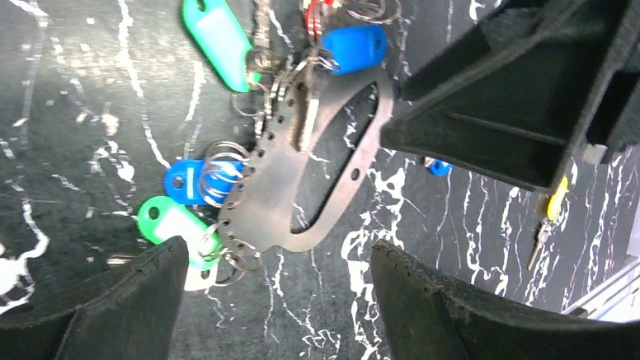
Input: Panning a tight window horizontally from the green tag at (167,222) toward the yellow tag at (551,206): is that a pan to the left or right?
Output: right
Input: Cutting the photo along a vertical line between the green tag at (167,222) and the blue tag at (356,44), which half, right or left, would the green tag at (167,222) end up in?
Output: left
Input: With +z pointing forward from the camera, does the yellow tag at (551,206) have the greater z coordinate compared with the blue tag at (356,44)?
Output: yes
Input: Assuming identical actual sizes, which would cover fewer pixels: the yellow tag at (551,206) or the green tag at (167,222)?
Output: the yellow tag
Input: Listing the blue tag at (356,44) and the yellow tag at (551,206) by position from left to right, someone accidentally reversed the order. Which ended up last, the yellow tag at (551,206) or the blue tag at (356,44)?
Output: the blue tag
